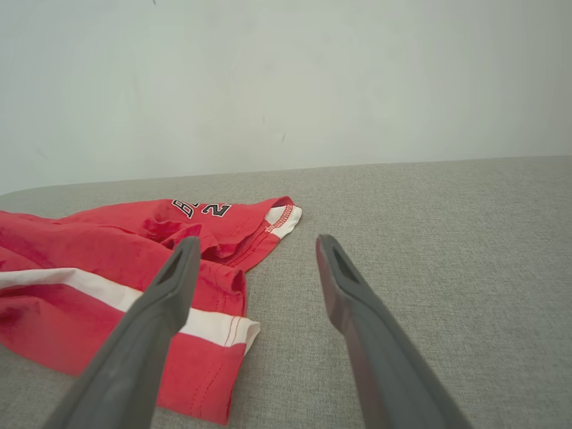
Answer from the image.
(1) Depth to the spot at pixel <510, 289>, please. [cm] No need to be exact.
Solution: about 19 centimeters
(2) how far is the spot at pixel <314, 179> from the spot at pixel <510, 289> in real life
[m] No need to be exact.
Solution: about 0.23 meters
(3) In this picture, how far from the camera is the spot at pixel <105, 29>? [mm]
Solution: about 516 millimeters
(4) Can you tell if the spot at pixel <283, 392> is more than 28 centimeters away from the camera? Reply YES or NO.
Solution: NO
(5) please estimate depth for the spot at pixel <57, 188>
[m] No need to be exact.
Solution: about 0.46 meters
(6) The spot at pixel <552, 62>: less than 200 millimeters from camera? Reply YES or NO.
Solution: NO
